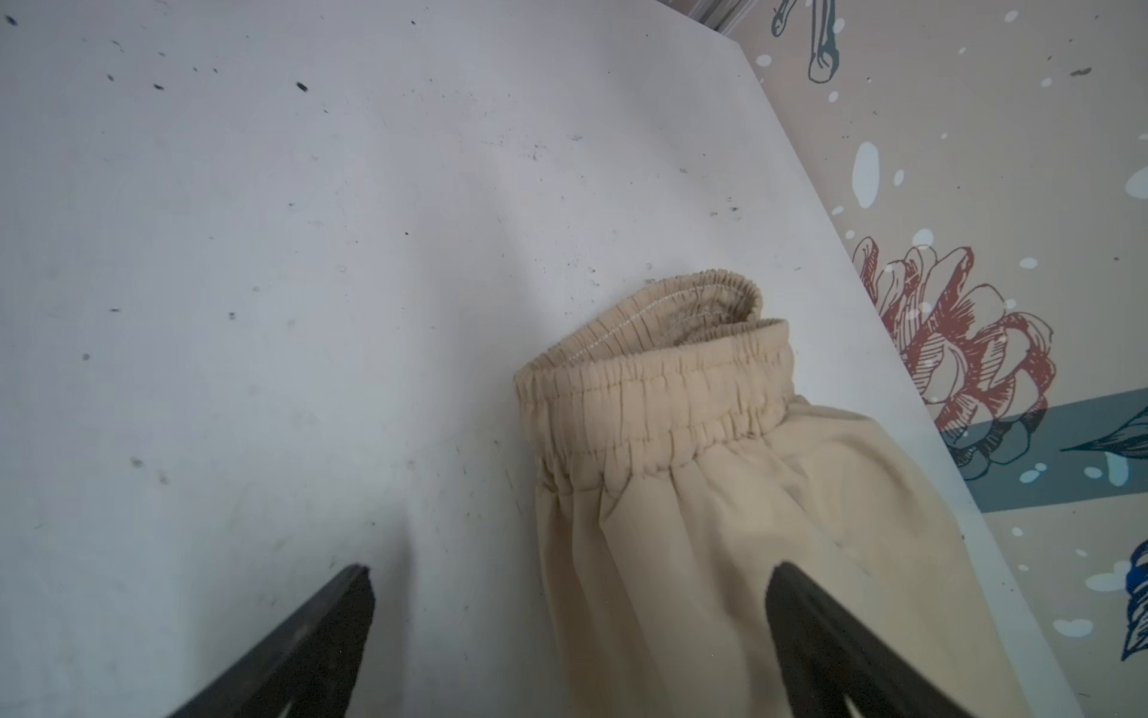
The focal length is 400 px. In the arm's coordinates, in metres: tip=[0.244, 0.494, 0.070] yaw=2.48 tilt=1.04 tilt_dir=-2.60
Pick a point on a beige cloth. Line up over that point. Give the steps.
Beige cloth: at (707, 480)
Going straight down, the gripper lands at: (478, 578)
Error right in the picture ~ 0.056 m
Error up in the picture ~ 0.027 m
Picture right, in the arm's axes = (cos(yaw), sin(yaw)) = (cos(2.48), sin(2.48)) = (-0.789, 0.614)
Picture up, in the arm's axes = (-sin(yaw), cos(yaw)) = (-0.614, -0.789)
Move = error right * picture right + error up * picture up = 0.056 * (-0.789, 0.614) + 0.027 * (-0.614, -0.789) = (-0.061, 0.013) m
Goal = tip + move = (0.244, 0.494) + (-0.061, 0.013) = (0.183, 0.507) m
Distance to move = sqrt((-0.061)**2 + 0.013**2) = 0.062 m
Already lined up (within 0.02 m)? 0.062 >= 0.02, so no
